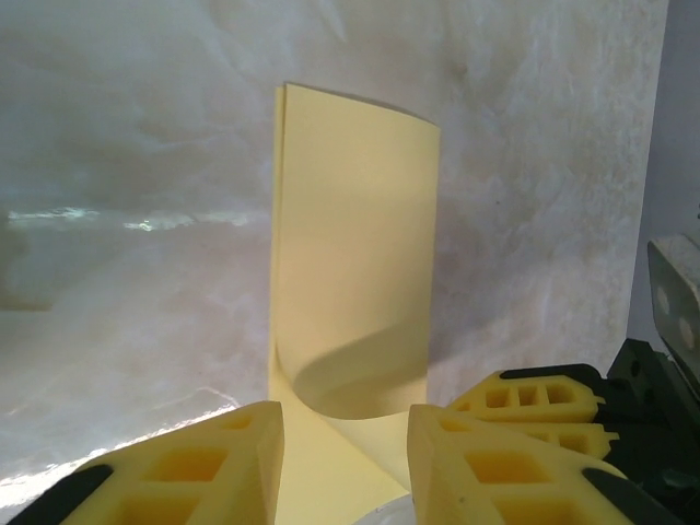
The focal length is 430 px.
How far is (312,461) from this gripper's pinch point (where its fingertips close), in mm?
102

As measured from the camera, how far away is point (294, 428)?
173 mm

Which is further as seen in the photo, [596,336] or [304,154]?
[596,336]

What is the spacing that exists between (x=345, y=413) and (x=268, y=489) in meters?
0.117

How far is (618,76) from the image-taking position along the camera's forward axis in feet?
1.240

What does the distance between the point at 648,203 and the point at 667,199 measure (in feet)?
0.069

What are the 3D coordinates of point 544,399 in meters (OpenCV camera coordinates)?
(0.072, 0.048, 0.154)

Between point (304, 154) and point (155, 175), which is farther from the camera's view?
point (304, 154)

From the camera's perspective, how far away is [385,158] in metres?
0.188

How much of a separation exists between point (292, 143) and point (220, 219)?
0.039m

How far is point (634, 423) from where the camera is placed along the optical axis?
0.455 feet

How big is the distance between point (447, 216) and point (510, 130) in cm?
7.9

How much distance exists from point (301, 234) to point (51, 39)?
0.091 meters

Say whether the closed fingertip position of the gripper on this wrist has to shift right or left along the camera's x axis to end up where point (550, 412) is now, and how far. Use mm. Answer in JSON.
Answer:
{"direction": "right", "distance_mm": 71}

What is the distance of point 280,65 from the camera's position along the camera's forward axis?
0.482ft

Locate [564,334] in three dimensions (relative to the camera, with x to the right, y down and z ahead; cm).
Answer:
(19.1, 5.9, 36.9)

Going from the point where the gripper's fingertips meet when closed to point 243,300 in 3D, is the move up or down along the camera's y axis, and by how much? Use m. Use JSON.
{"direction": "up", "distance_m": 0.022}

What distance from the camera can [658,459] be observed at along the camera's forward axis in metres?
0.125

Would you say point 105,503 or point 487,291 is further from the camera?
point 487,291

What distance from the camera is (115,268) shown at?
120mm

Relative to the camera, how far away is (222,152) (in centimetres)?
13.7

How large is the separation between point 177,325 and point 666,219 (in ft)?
2.061

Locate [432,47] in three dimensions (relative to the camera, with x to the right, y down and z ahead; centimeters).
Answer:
(4.2, -10.2, 20.0)

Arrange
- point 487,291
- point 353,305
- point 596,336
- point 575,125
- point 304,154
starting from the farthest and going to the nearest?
point 596,336, point 575,125, point 487,291, point 353,305, point 304,154

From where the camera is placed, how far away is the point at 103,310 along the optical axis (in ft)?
0.390

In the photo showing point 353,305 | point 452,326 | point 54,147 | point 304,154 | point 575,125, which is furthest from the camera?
point 575,125

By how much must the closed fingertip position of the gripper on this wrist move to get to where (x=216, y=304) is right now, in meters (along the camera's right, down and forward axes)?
(-0.043, -0.022, 0.048)
